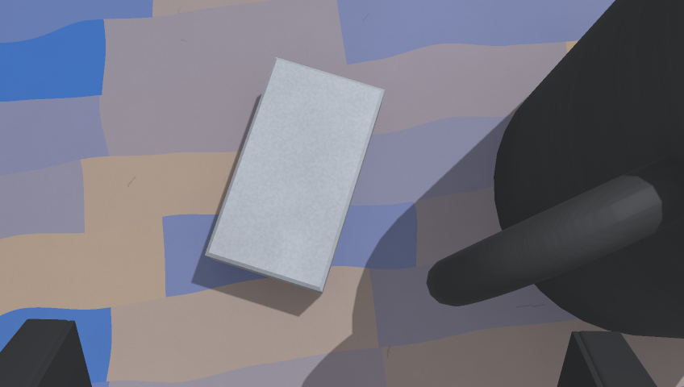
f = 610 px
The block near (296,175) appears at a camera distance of 17 cm.
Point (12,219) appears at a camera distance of 18 cm.
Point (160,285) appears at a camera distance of 18 cm.
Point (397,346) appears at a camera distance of 18 cm.
